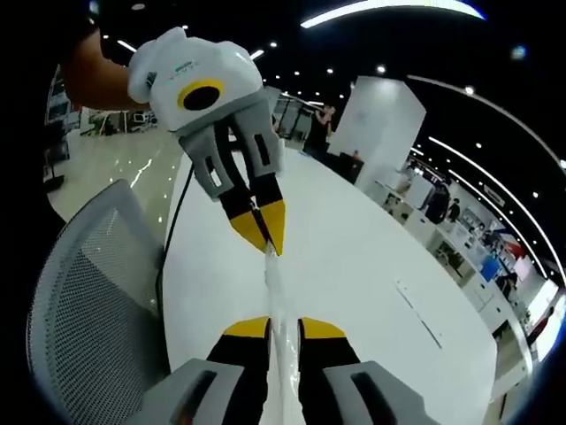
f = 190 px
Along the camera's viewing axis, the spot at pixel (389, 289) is 44.9cm out.
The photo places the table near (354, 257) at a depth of 52.3cm.
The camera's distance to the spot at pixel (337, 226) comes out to 65.1cm.
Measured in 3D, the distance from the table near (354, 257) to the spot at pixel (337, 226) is 15.9cm.
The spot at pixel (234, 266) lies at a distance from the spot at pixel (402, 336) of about 41.5cm.
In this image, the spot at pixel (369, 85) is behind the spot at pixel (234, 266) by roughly 170.2cm.
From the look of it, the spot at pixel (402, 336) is 31.6cm from the camera.
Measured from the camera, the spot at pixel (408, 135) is 222.5cm away.
